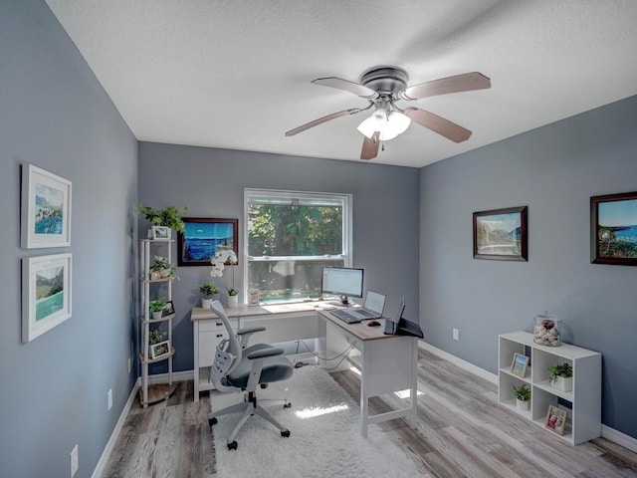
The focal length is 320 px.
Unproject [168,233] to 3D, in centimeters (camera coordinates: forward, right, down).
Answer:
(309, -143, -5)

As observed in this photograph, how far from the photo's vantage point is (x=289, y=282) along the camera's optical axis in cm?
395

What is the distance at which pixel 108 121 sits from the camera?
2.29m

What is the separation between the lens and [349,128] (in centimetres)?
298

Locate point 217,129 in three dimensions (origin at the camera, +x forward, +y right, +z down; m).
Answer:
(2.99, -0.93, -1.00)

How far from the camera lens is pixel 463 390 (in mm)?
3174

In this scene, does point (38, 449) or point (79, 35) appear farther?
point (79, 35)

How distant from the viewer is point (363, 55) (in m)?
1.78

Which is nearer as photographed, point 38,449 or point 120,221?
point 38,449

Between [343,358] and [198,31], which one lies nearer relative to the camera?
[198,31]

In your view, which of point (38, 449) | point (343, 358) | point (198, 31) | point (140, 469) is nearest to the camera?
point (38, 449)

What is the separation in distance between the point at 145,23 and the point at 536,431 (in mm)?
3682

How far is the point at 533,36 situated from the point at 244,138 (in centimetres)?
244

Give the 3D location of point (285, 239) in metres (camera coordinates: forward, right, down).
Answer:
(3.94, -0.40, 0.01)

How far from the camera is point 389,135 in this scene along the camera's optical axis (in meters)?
2.03

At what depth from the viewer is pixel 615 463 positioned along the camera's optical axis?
84.8 inches

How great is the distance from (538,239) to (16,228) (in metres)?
3.56

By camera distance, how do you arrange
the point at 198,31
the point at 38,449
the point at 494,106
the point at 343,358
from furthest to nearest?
the point at 343,358
the point at 494,106
the point at 198,31
the point at 38,449

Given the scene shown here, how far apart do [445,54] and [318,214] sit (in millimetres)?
2523

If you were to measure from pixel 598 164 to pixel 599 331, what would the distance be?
128cm

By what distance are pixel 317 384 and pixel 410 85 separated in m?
2.81

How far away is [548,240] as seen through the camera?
9.39ft

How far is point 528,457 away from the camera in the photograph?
2217 mm
